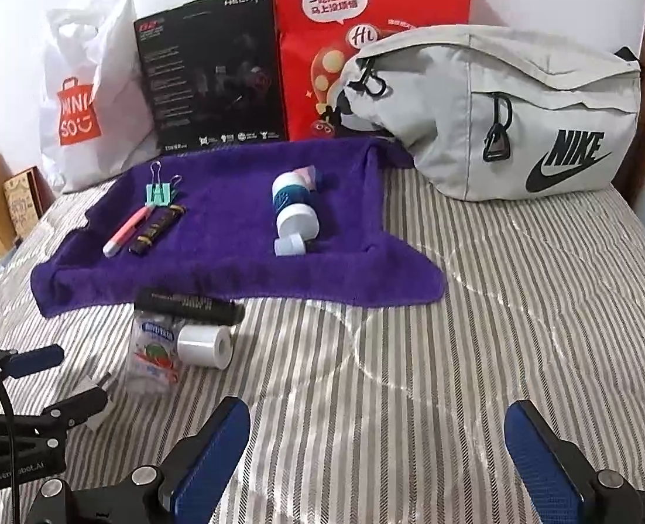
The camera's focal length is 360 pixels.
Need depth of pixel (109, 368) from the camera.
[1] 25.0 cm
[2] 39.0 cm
1

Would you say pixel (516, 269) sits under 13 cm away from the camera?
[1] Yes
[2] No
2

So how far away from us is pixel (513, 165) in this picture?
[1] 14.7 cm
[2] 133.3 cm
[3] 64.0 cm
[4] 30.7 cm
4

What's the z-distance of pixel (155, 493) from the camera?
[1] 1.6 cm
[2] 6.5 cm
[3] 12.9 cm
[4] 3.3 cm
2

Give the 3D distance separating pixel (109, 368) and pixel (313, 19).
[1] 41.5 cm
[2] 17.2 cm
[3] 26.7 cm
1

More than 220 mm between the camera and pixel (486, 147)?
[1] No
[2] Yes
2

